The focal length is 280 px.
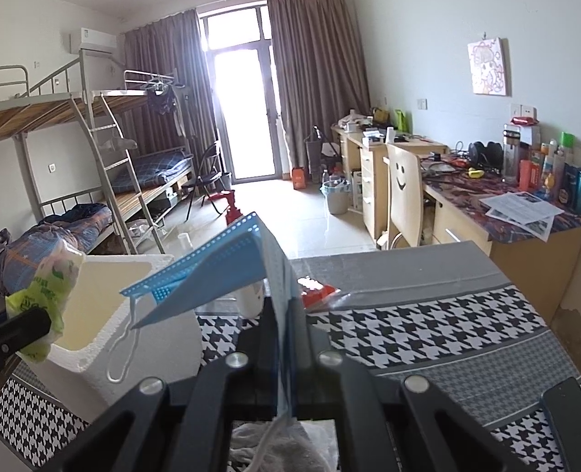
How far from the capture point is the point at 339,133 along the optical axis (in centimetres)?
275.2

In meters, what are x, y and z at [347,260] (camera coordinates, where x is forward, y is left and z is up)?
(0.545, -0.113, -0.049)

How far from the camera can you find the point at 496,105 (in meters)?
0.999

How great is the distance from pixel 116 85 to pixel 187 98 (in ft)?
3.802

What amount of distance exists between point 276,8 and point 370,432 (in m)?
4.098

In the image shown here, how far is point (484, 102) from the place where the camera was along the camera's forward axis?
1093 mm

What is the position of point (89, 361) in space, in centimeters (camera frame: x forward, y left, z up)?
(15.4, 15.1, -9.6)

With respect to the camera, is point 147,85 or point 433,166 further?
point 147,85

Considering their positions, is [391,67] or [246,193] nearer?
[391,67]

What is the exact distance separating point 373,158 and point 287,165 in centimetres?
231.2

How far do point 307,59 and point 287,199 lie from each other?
1.903m

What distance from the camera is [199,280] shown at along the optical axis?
130 millimetres

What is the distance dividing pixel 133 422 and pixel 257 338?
0.050 m

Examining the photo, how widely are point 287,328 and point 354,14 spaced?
13.523 ft

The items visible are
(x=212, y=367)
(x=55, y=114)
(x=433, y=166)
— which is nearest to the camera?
(x=212, y=367)

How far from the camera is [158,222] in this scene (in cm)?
280.2

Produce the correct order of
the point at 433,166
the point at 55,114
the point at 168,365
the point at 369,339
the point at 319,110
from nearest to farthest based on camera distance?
1. the point at 168,365
2. the point at 369,339
3. the point at 433,166
4. the point at 55,114
5. the point at 319,110

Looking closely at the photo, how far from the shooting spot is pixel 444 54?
1320 millimetres

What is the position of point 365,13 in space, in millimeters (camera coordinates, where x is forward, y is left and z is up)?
(2444, -918, 2616)

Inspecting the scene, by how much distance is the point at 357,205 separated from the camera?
2573 millimetres

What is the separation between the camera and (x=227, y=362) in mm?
76

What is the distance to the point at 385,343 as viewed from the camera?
1.134ft

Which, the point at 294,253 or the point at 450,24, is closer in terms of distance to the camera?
the point at 450,24
